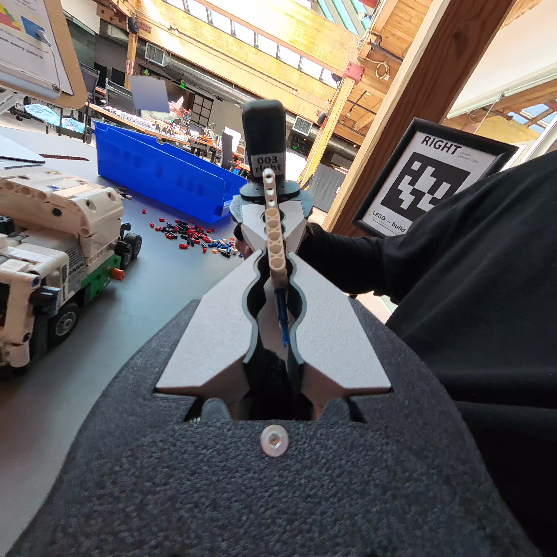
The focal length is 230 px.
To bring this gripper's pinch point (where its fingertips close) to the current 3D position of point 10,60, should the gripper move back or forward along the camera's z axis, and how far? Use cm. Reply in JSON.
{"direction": "forward", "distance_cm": 19.9}

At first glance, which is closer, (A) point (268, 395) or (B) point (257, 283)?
(B) point (257, 283)

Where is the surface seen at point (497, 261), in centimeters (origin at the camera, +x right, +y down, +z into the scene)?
(22.5, -1.7, 24.1)

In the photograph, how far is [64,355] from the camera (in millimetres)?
164

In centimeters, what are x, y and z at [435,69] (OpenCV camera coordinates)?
(46.2, -61.4, 68.5)

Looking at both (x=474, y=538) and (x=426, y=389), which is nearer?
(x=474, y=538)

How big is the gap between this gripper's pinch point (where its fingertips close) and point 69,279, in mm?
139

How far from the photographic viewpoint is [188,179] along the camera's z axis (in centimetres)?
48.5

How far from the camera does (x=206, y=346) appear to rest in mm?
76

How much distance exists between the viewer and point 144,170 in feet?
1.606

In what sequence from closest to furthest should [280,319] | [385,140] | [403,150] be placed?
[280,319], [403,150], [385,140]

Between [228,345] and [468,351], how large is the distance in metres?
0.251

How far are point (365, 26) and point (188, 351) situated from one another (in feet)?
19.383

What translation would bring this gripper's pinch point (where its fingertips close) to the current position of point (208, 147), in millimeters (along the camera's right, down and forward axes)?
(-1346, -2496, 4317)

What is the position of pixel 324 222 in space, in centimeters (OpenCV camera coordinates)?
(20.0, -24.4, 101.2)

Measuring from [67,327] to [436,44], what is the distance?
3.437ft

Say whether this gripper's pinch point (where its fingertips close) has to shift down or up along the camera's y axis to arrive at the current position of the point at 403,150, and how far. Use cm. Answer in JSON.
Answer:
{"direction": "up", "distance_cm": 33.5}

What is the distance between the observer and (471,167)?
544 mm

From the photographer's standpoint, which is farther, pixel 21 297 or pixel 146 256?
pixel 146 256

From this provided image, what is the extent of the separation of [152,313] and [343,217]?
786 mm

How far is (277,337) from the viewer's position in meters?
0.274

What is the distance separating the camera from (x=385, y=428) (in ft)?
0.181

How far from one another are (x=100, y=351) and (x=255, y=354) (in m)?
0.167

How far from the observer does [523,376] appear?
17.9cm

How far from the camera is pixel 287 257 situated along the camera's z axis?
125 mm

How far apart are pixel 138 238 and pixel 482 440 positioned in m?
0.385

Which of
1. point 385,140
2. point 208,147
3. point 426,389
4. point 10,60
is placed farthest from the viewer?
point 208,147
